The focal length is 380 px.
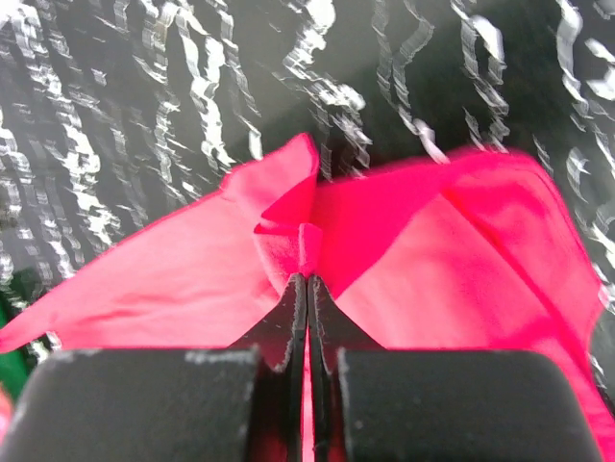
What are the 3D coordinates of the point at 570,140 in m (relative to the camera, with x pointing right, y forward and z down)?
(0.165, 0.237, -0.061)

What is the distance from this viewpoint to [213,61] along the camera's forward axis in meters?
0.34

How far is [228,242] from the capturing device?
1.219ft

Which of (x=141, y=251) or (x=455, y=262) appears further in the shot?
(x=141, y=251)

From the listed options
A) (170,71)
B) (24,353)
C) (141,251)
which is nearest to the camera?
(170,71)

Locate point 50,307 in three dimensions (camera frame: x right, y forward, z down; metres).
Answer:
(-0.336, 0.480, 0.093)

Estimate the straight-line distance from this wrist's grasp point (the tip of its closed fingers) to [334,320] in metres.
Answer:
0.05

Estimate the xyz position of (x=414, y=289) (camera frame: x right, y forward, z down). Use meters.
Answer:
(0.081, 0.297, 0.043)

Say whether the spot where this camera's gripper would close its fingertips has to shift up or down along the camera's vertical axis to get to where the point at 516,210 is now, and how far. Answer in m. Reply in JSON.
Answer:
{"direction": "up", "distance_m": 0.036}

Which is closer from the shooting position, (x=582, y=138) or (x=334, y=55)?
(x=582, y=138)

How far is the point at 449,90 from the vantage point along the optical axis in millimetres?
262

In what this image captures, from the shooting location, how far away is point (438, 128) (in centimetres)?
27.0

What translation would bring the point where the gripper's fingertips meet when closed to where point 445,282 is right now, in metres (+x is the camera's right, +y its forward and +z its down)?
(0.103, 0.135, 0.016)

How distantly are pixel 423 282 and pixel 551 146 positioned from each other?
127 millimetres

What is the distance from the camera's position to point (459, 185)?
0.26 metres

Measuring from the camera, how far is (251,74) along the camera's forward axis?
0.33 m

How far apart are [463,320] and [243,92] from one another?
26.4 cm

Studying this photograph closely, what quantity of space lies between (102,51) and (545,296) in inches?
18.63

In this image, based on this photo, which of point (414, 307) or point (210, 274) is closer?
point (414, 307)

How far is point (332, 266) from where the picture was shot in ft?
0.73

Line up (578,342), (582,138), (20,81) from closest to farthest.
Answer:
1. (582,138)
2. (578,342)
3. (20,81)

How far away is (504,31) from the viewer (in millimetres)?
240

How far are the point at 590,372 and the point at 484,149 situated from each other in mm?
172

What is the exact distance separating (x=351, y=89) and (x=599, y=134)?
167 mm

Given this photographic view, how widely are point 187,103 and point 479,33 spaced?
0.26 metres

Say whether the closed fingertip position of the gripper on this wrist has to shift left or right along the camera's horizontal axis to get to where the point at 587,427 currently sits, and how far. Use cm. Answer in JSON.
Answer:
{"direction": "right", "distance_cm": 2.5}

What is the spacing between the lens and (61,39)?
419 millimetres
